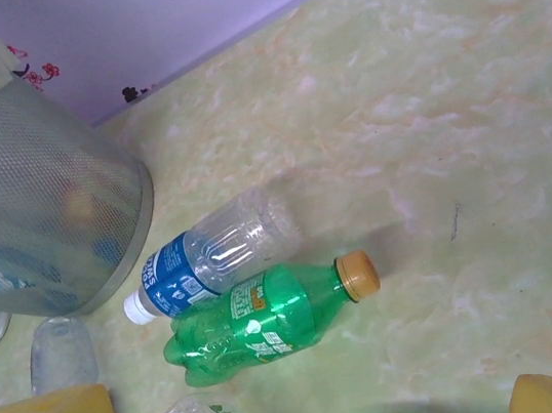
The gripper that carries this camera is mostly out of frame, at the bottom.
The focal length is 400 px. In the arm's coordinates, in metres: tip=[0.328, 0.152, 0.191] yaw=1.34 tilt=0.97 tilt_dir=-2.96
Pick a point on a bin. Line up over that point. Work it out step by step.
Bin: at (43, 202)
Spot straight below the gripper: (463, 411)
Offset right in the image ≈ -0.292 m
Offset up in the image ≈ 0.172 m
Image right, in the arm's axes = (cos(yaw), sin(yaw)) = (cos(1.34), sin(1.34)) = (0.229, 0.973)
Image up, in the arm's axes = (-sin(yaw), cos(yaw)) = (-0.973, 0.229)
Move = offset right * image right + offset up * image up = -0.292 * (0.229, 0.973) + 0.172 * (-0.973, 0.229) = (-0.234, -0.245) m
New position = tip + move = (0.328, 0.152) + (-0.234, -0.245) = (0.094, -0.093) m
Length of the move = sqrt((-0.234)^2 + (-0.245)^2) = 0.339 m
Already lined up (within 0.02 m)? 0.339 >= 0.02, so no
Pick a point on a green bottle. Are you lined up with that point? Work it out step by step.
Green bottle: at (264, 325)
Spot straight below the gripper: (463, 411)
Offset right in the image ≈ -0.101 m
Offset up in the image ≈ 0.052 m
Image right, in the arm's axes = (cos(yaw), sin(yaw)) = (cos(1.34), sin(1.34)) = (0.229, 0.973)
Image up, in the arm's axes = (-sin(yaw), cos(yaw)) = (-0.973, 0.229)
Move = offset right * image right + offset up * image up = -0.101 * (0.229, 0.973) + 0.052 * (-0.973, 0.229) = (-0.074, -0.086) m
New position = tip + move = (0.328, 0.152) + (-0.074, -0.086) = (0.254, 0.066) m
Length of the move = sqrt((-0.074)^2 + (-0.086)^2) = 0.113 m
Lined up (within 0.02 m)? 0.113 >= 0.02, so no
